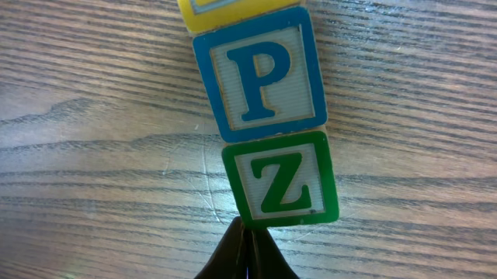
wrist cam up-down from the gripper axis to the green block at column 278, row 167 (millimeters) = up: 33
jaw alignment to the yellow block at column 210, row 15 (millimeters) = left: 9, up: 73
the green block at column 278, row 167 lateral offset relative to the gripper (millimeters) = right: 10
